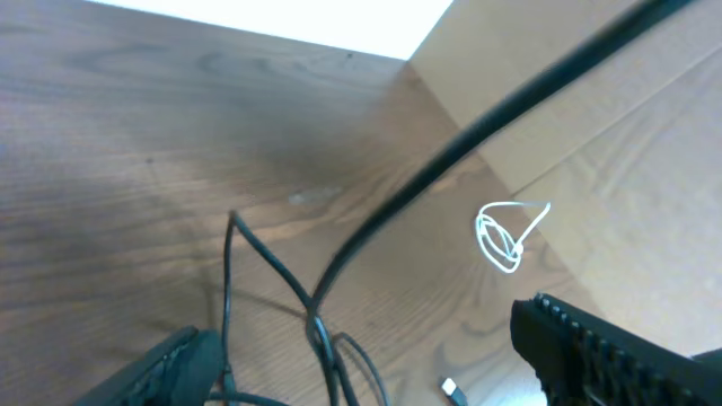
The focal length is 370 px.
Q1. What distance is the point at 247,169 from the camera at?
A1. 40.5 cm

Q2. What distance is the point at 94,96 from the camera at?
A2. 34.2 cm

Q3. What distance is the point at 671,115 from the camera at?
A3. 56.7 cm

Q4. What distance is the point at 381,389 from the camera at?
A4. 35.1 cm

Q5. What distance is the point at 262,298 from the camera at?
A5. 33.2 cm

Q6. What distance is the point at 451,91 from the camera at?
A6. 79.3 cm

